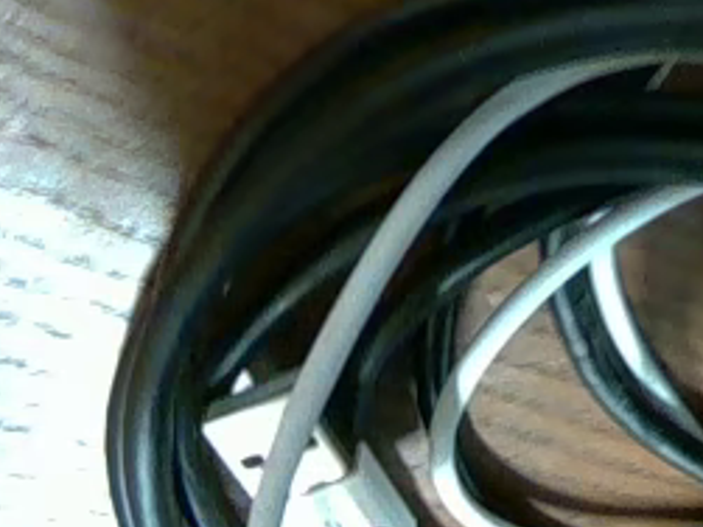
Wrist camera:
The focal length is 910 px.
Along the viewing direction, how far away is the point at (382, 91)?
It's 8.9 centimeters away.
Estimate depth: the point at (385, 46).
It's roughly 8.9 centimeters from the lens.
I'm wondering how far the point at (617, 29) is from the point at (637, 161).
Straight line: 1.4 centimeters.
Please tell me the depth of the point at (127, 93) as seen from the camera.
It's roughly 9.3 centimeters from the lens.
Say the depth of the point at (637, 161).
Roughly 9.0 centimeters.
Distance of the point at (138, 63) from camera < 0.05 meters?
No.
